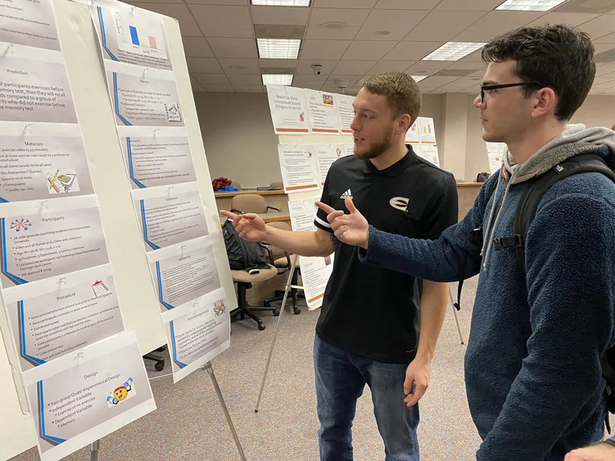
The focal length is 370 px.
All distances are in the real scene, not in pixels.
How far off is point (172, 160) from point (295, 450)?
1529 millimetres

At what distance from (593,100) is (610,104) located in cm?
46

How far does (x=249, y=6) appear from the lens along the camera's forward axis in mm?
3943

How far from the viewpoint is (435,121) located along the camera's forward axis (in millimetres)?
9086

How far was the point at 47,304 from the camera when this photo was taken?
2.56ft

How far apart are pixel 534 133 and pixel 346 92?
8.35 m

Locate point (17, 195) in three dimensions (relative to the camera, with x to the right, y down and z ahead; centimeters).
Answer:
(-59, -7, 75)

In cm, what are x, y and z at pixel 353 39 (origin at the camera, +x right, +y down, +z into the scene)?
(62, -255, 496)

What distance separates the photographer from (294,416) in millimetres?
2086

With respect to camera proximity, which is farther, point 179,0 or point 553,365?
point 179,0

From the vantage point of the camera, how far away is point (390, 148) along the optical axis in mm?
1204

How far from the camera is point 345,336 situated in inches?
46.8

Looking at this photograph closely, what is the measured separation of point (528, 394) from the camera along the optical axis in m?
0.62

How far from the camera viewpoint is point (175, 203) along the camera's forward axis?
1.05m

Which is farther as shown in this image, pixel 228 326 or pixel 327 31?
pixel 327 31

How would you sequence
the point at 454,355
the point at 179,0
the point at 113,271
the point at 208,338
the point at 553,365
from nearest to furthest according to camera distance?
the point at 553,365 → the point at 113,271 → the point at 208,338 → the point at 454,355 → the point at 179,0

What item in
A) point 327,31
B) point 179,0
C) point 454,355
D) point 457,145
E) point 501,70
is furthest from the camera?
point 457,145

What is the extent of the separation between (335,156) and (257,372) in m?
1.57

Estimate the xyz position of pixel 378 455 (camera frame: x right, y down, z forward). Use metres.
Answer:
(0.34, 1.08, 1.79)

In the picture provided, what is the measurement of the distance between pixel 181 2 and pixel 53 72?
11.7 feet

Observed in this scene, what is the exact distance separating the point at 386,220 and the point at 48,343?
0.92 m

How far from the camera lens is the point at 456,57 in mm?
5906

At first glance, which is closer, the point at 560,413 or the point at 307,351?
the point at 560,413
